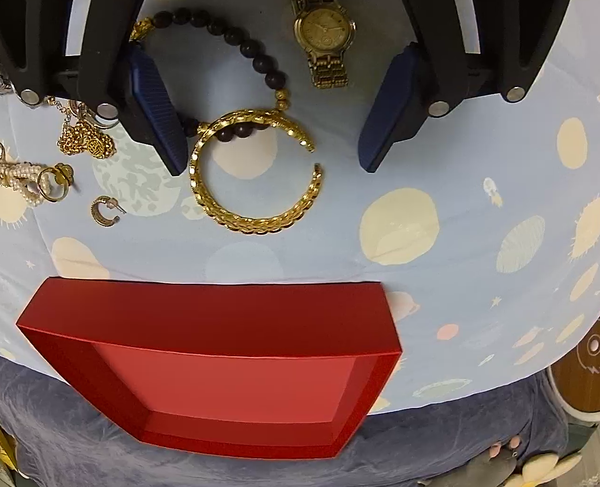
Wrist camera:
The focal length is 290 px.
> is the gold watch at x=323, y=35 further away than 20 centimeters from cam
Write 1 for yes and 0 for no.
0
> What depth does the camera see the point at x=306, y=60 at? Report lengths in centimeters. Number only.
9.9
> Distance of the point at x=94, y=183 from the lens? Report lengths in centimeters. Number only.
12.3
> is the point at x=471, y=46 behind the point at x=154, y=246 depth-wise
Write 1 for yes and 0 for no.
0
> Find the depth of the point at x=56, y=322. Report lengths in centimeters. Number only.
12.8
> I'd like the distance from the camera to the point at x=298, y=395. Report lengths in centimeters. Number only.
25.7
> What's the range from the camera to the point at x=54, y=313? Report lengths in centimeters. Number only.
13.3
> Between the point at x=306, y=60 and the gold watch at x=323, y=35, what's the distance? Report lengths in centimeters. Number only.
1.5
